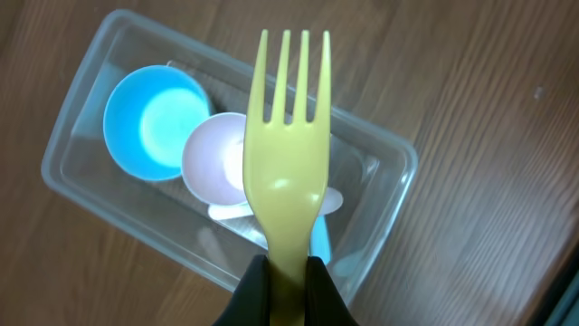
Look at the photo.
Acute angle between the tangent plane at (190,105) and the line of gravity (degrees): 78
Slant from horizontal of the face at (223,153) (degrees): 5
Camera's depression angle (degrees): 82
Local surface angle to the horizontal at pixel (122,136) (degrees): 77
